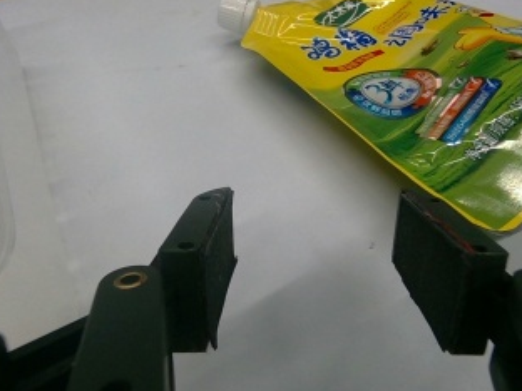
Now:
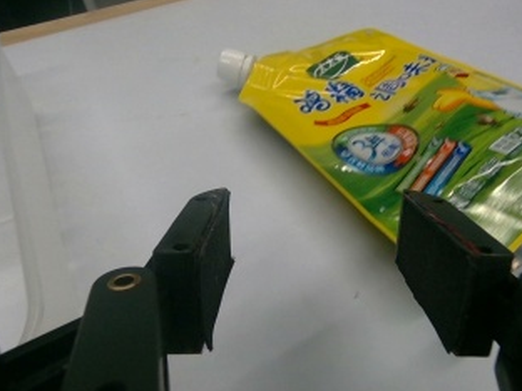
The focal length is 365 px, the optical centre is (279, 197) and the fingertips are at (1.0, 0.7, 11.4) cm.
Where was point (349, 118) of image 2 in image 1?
[361, 64]
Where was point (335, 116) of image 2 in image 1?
[346, 62]
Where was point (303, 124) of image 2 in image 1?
[312, 70]
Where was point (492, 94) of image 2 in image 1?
out of view
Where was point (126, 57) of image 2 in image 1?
[121, 10]
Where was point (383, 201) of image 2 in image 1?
[402, 144]
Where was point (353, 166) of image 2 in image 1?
[368, 109]
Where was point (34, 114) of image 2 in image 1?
[21, 67]
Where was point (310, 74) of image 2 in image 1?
[318, 22]
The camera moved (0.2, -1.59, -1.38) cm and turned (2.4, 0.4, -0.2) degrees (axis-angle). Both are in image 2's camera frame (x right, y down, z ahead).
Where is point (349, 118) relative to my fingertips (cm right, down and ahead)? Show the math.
Same point in image 1: (361, 64)
Lens distortion: small
Without the rotation = (361, 64) rotated by (-2.4, -0.4, 0.2) degrees = (358, 82)
Shift in y = 82 - 118 = -36 px
Pixels from centre = 82 - 197 = -115 px
Depth = (focal length * move down - pixels from centre * move ahead) / shift = (365 * (-1.59) - (-115) * (-1.38)) / (-36) = (-580.35 - 158.7) / (-36) = -739.05 / (-36) = 20.5 cm
Right of the camera = (x - centre x) * depth / focal length = (349 - 279) * 20.5 / 365 = 3.9 cm
Down from the camera = (y - centre y) * depth / focal length = (118 - 197) * 20.5 / 365 = -4.4 cm
From the fingertips = (right, down, depth) - fingertips = (3.9, -4.4, 20.5) - (1.0, 0.7, 11.4) = (2.9, -5.1, 9.1) cm
Is that point where the fingertips would close? no
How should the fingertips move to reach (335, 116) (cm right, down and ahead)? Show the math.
Same point in image 1: (346, 62)
Lens distortion: small
Without the rotation = (346, 62) rotated by (-2.4, -0.4, 0.2) degrees = (343, 80)
Shift in y = 80 - 116 = -36 px
Pixels from centre = 80 - 197 = -117 px
Depth = (focal length * move down - pixels from centre * move ahead) / shift = (365 * (-1.59) - (-117) * (-1.38)) / (-36) = (-580.35 - 161.46) / (-36) = -741.81 / (-36) = 20.6 cm
Right of the camera = (x - centre x) * depth / focal length = (335 - 279) * 20.6 / 365 = 3.2 cm
Down from the camera = (y - centre y) * depth / focal length = (116 - 197) * 20.6 / 365 = -4.6 cm
From the fingertips = (right, down, depth) - fingertips = (3.2, -4.6, 20.6) - (1.0, 0.7, 11.4) = (2.2, -5.3, 9.2) cm
Is that point where the fingertips would close? no
